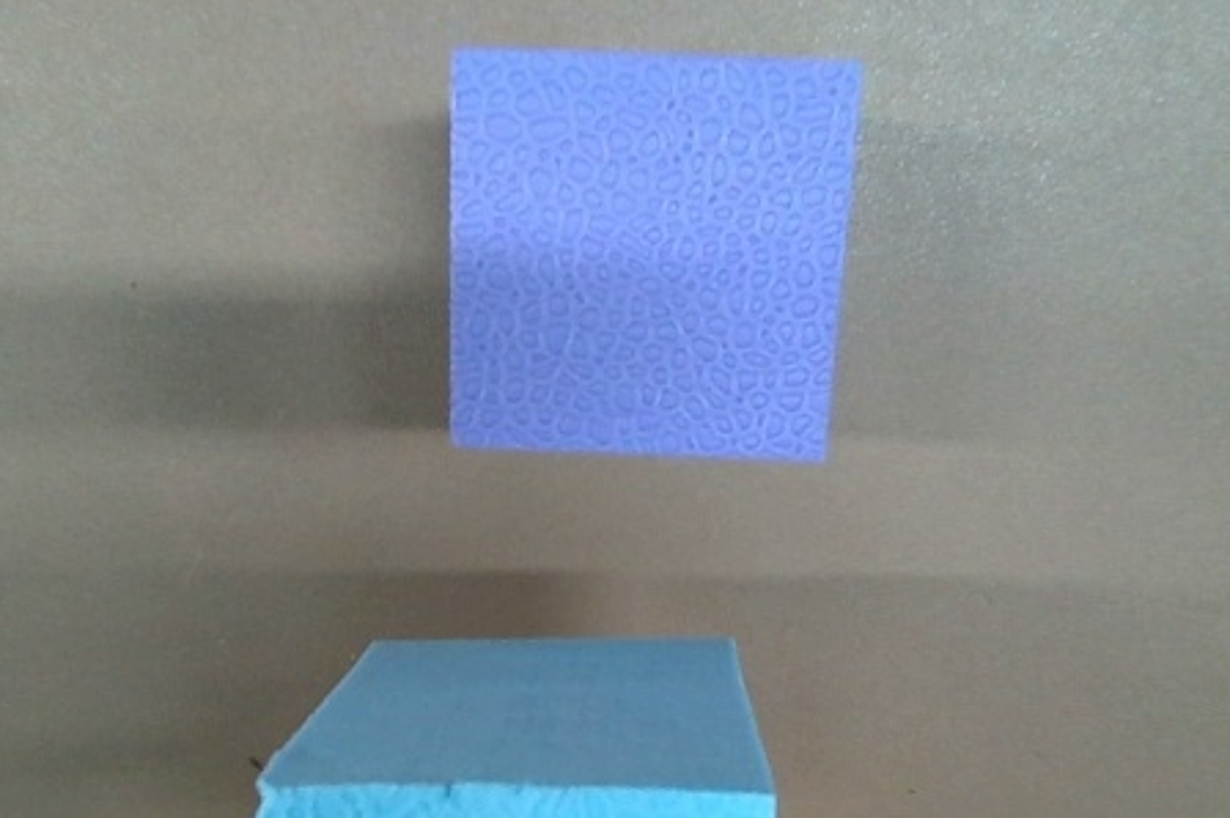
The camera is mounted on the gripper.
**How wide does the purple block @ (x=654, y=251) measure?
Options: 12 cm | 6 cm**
6 cm

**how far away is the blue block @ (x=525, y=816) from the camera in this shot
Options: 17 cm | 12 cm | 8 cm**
12 cm

